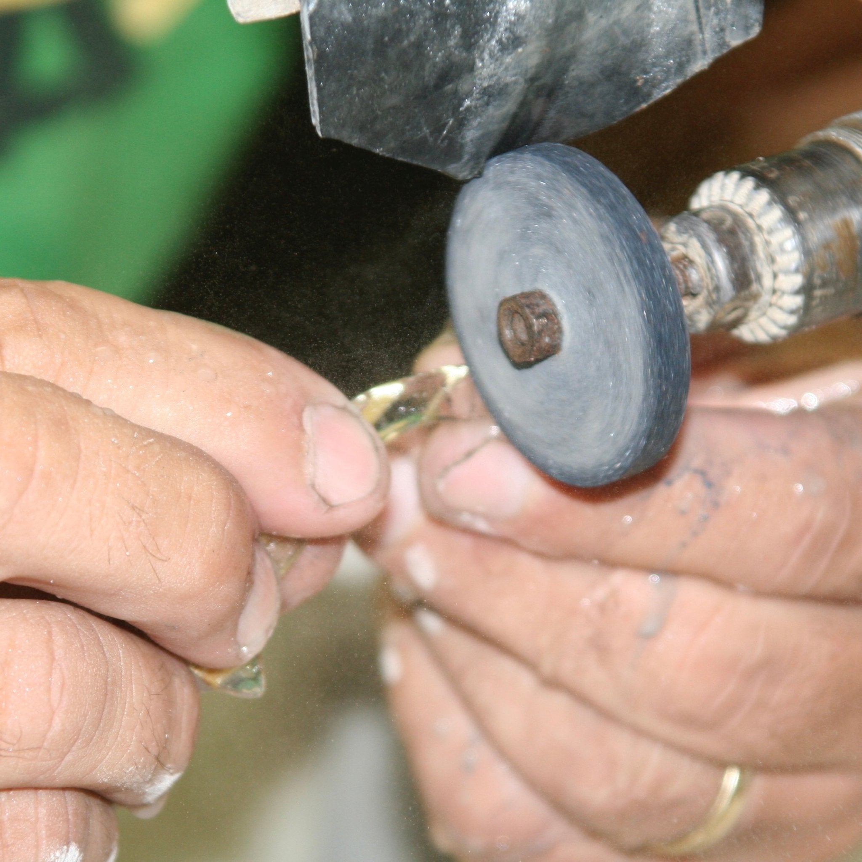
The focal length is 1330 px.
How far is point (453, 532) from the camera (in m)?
0.176
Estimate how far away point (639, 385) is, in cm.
12.7
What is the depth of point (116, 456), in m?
0.132
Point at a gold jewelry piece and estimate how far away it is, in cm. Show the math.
Location: (388, 422)
Edge pixels: (220, 689), (445, 365)
Span in the image = √((445 - 220)² + (689 - 365)²) = 394 px
Physical span ≈ 4.8 cm
Depth = focal length × physical span / span in the image = 1330 × 4.8 / 394 = 16.2 cm
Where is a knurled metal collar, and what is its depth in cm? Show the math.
Location: (768, 252)
Edge pixels: (735, 171), (787, 334)
Span in the image = √((787 - 735)² + (334 - 171)²) = 171 px
Physical span ≈ 1.8 cm
Depth = focal length × physical span / span in the image = 1330 × 1.8 / 171 = 14.0 cm
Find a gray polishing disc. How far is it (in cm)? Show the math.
Location: (594, 312)
Edge pixels: (519, 152), (622, 475)
Span in the image = √((622 - 519)² + (475 - 152)²) = 339 px
Physical span ≈ 3.4 cm
Depth = focal length × physical span / span in the image = 1330 × 3.4 / 339 = 13.3 cm
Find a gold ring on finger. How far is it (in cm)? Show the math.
Location: (713, 817)
Edge pixels: (676, 855), (751, 773)
Span in the image = √((751 - 676)² + (855 - 773)²) = 111 px
Physical span ≈ 1.6 cm
Depth = focal length × physical span / span in the image = 1330 × 1.6 / 111 = 19.2 cm
